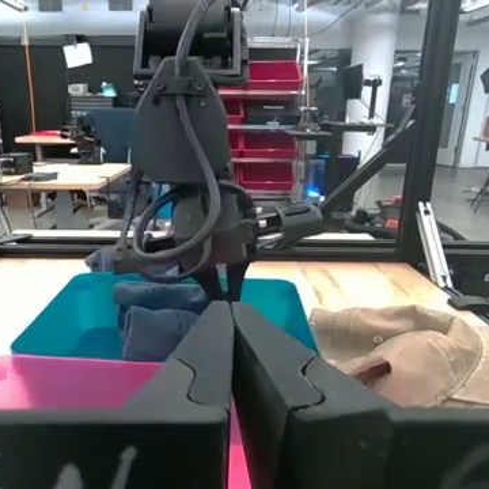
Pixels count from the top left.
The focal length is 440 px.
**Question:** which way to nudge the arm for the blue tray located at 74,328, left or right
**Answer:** left

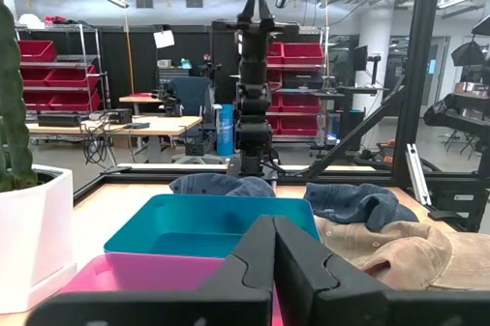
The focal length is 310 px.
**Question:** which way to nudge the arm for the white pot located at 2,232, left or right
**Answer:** left

